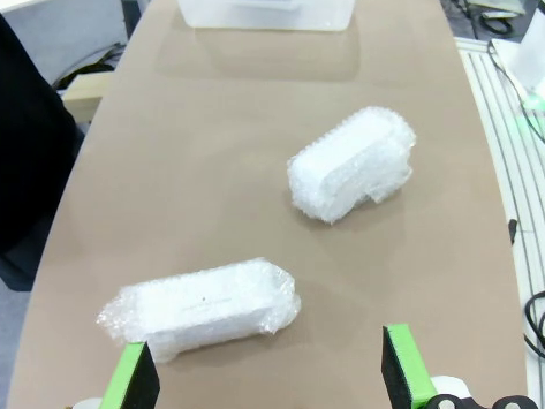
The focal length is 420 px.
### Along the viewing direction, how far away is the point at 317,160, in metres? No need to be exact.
0.44 metres

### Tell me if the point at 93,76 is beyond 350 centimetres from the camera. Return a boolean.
false

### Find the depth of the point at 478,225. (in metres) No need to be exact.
0.49 metres

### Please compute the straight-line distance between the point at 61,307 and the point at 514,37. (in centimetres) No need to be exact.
267 centimetres

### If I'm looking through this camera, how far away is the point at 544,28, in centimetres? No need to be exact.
68 centimetres

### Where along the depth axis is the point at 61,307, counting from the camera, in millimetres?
448 millimetres

